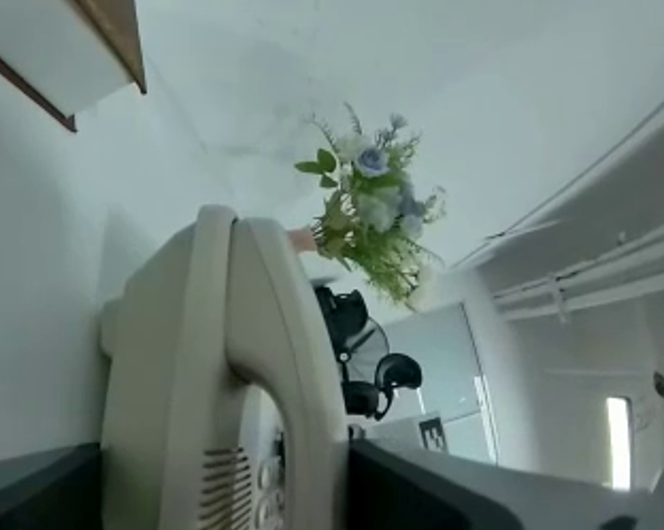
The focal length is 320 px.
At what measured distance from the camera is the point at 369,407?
3.672 ft

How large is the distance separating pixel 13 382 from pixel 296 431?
0.090 metres

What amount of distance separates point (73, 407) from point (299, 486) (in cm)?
9.2

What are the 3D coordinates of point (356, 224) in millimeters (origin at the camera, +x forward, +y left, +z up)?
(486, -37, 59)

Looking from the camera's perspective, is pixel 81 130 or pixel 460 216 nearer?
pixel 81 130

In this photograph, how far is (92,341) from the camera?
111mm

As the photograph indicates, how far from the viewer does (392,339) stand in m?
3.180

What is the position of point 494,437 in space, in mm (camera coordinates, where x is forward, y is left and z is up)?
(2997, -1696, -1636)

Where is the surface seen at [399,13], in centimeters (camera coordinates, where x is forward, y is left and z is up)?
(37.5, -10.5, 31.8)

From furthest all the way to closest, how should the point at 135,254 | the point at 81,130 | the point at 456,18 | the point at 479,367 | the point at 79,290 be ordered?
1. the point at 479,367
2. the point at 456,18
3. the point at 135,254
4. the point at 81,130
5. the point at 79,290

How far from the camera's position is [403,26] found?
397 millimetres

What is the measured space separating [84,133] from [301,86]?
0.368m

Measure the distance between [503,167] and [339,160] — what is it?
0.791 m

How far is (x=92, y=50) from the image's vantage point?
3.76 inches

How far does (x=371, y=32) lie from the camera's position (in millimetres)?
392

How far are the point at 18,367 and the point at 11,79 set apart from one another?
12.2 centimetres

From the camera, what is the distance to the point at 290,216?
2.854 feet

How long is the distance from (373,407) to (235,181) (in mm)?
897

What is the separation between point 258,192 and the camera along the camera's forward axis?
69.1 centimetres

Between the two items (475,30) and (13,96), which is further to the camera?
(475,30)

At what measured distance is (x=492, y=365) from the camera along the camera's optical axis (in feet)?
10.354

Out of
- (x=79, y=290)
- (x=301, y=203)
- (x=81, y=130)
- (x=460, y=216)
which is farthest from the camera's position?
(x=460, y=216)
